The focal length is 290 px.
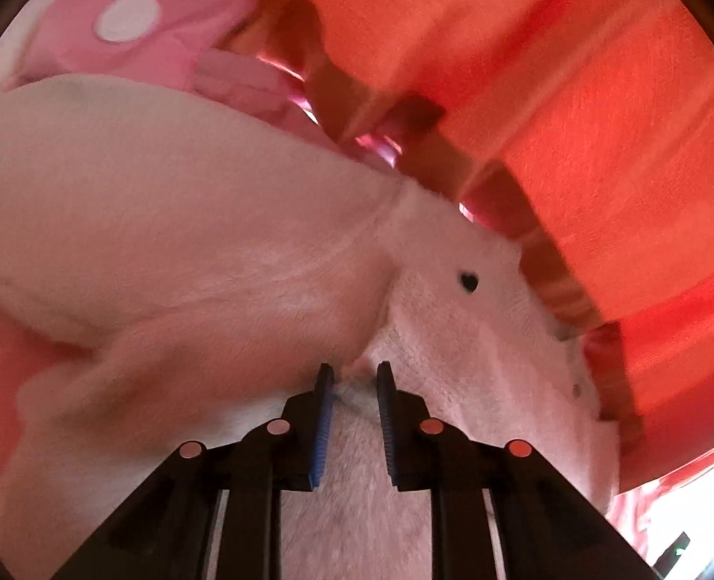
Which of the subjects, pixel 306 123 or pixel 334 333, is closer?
pixel 334 333

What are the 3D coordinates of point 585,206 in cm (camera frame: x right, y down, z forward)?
(19.2, -7.2, 18.5)

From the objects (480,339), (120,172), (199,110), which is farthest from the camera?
(480,339)

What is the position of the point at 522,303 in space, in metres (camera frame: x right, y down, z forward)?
(0.156, 0.011, 0.245)

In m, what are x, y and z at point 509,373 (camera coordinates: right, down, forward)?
(0.110, 0.059, 0.185)

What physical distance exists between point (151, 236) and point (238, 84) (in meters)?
0.201

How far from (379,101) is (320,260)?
0.162 m

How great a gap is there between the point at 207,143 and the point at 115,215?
0.065m

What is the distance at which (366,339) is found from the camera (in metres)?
0.135

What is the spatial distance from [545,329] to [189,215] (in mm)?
314

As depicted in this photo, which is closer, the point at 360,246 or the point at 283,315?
the point at 283,315

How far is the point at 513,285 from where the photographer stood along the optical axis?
0.246 m

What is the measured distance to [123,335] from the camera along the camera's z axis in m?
0.077

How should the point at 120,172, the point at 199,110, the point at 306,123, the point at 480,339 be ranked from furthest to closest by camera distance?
the point at 306,123
the point at 480,339
the point at 199,110
the point at 120,172

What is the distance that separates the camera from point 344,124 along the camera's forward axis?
23.8cm

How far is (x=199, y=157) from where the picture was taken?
12.5 cm

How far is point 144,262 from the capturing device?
0.093m

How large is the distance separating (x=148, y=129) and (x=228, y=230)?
3.15 inches

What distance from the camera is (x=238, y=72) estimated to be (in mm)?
202

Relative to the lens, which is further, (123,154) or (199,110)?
(199,110)

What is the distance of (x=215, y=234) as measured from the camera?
117mm

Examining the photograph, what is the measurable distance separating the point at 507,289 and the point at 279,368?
0.212 meters

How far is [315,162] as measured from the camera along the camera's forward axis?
17.2cm
